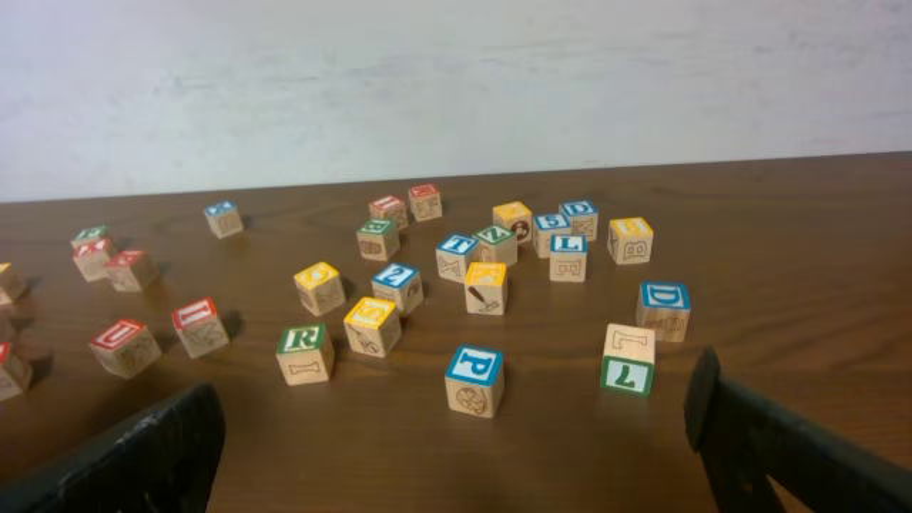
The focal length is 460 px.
Input: does the green-faced cube near (x=305, y=355) fall within 4 inches of gripper tips
Output: No
Input: Quick check: fingertips to the red-lettered cube near (x=197, y=325), along the approach axis, how far? A rough figure will do.
Output: 9 inches.
Input: Need the left-right offset of the red-lettered cube near (x=197, y=325) wrt the fingertips. A rough figure will do.
Output: Estimate: 8 inches left.
